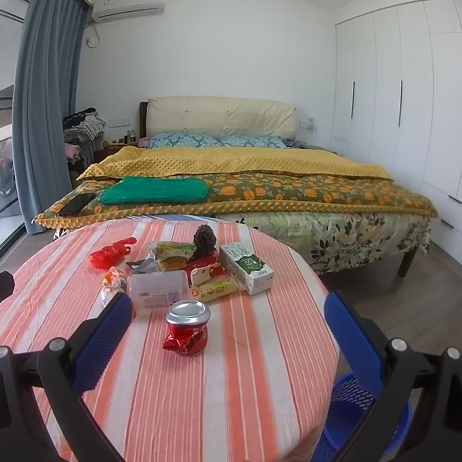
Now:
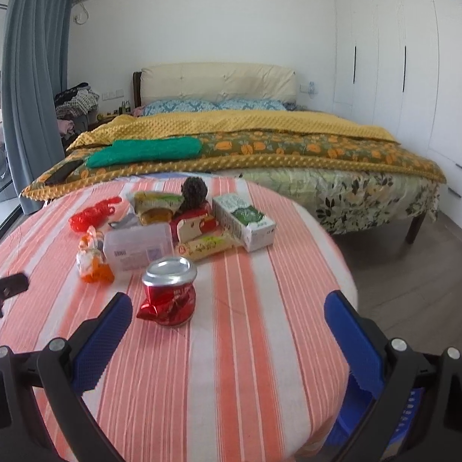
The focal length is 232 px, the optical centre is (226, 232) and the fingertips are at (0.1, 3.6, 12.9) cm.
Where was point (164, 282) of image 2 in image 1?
[184, 321]
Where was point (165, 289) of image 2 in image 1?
[185, 327]
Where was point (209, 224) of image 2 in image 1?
[217, 270]
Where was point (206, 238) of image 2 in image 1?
[215, 283]
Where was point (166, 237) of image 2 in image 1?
[183, 283]
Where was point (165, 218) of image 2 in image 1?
[181, 264]
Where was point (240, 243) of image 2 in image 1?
[243, 287]
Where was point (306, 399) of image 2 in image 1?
[296, 412]
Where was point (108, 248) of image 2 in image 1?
[133, 290]
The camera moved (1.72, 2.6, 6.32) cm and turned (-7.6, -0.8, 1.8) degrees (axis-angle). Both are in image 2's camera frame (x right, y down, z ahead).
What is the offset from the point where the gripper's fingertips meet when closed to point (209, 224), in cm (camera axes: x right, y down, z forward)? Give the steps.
Same point in image 1: (217, 270)
Lens distortion: small
Corrected for the turn = (217, 270) rotated by (7.6, 0.8, -1.8) degrees = (221, 239)
Disparity in y = 239 - 224 = 15 px
Pixels from centre = 239 - 232 = 7 px
Depth = (focal length · move down - pixels from centre · move ahead) / disparity = (232 · 2.6 - 7 · 6.32) / 15 = (603.2 - 44.24) / 15 = 558.96 / 15 = 37.3 cm
Right of the camera = (x - centre x) · depth / focal length = (209 - 226) · 37.3 / 232 = -2.7 cm
Down from the camera = (y - centre y) · depth / focal length = (224 - 232) · 37.3 / 232 = -1.3 cm
Offset = (right, down, depth) - fingertips = (-2.7, -1.3, 37.3) - (0.1, 3.6, 12.9) = (-2.8, -4.9, 24.4) cm
Would the fingertips close on that exact spot? no
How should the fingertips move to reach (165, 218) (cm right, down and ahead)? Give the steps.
Same point in image 1: (181, 264)
Lens distortion: small
Corrected for the turn = (181, 264) rotated by (7.6, 0.8, -1.8) degrees = (185, 234)
Disparity in x = 185 - 165 = 20 px
Pixels from centre = 185 - 226 = -41 px
Depth = (focal length · move right - pixels from centre · move ahead) / disparity = (232 · 1.72 - (-41) · 6.32) / 20 = (399.04 - (-259.12)) / 20 = 658.16 / 20 = 32.9 cm
Right of the camera ≈ -8.8 cm
Down from the camera ≈ -2.0 cm
Offset = (right, down, depth) - fingertips = (-8.8, -2.0, 32.9) - (0.1, 3.6, 12.9) = (-8.9, -5.6, 20.0) cm
Would the fingertips close on that exact spot? no
